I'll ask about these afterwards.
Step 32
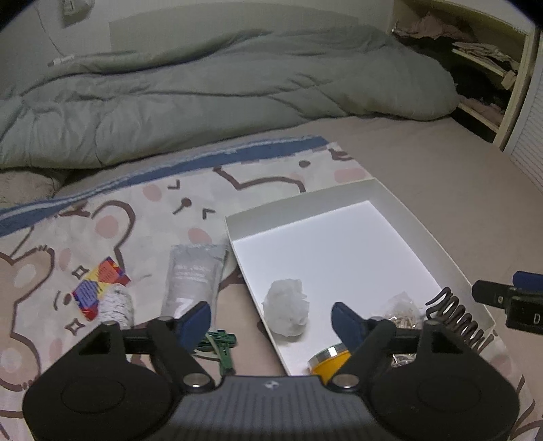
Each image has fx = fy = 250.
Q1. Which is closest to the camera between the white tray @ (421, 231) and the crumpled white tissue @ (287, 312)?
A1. the crumpled white tissue

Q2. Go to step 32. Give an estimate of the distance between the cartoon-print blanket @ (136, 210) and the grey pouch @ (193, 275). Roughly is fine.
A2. around 19 centimetres

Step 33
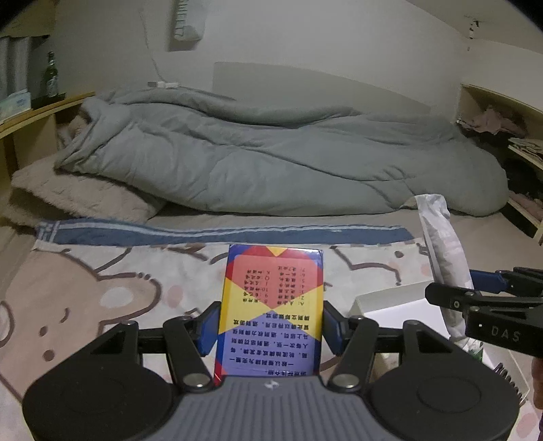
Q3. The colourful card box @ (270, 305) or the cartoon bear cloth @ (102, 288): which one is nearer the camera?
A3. the colourful card box

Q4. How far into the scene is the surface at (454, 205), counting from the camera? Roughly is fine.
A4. around 80 centimetres

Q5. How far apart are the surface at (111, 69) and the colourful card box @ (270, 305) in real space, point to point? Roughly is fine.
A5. around 126 centimetres

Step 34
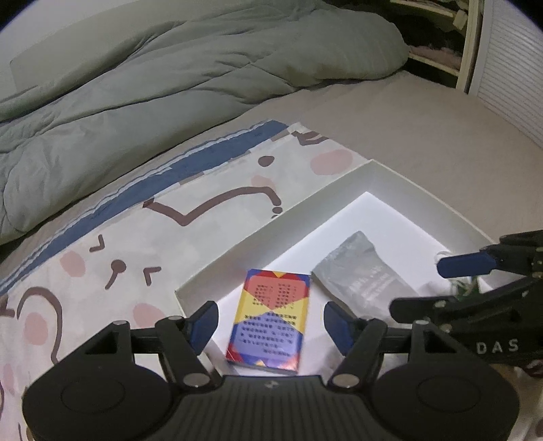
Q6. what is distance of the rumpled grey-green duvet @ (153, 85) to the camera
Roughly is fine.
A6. around 40 centimetres

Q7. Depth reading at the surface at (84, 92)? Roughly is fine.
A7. around 37 centimetres

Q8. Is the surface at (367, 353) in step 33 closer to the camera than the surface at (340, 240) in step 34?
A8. yep

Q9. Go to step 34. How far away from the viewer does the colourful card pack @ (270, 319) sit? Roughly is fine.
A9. around 21 centimetres

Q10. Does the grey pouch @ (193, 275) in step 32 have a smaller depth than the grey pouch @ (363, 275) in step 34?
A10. nope

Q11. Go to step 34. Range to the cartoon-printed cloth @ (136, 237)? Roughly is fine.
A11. around 28 centimetres

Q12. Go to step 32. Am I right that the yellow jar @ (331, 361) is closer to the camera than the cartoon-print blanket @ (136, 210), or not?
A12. yep

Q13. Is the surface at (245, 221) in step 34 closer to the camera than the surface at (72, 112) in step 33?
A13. yep

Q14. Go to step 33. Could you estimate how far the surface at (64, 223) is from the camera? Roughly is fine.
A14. around 45 centimetres

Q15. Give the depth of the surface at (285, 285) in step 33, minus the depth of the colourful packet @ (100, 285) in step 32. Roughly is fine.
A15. -17 centimetres

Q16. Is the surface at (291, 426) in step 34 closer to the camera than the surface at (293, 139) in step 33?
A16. yep

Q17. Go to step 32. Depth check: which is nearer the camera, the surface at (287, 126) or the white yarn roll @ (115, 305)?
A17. the white yarn roll @ (115, 305)

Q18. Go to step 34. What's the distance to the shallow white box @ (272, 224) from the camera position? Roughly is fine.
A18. around 24 centimetres

